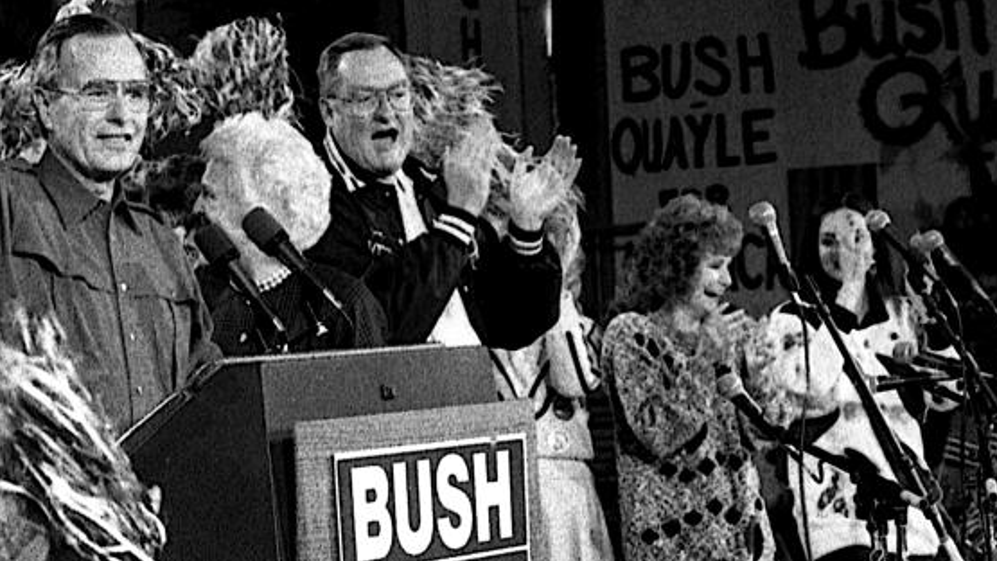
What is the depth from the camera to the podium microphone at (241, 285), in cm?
304.2
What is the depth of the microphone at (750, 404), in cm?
609.4
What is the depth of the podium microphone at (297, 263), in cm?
319.3
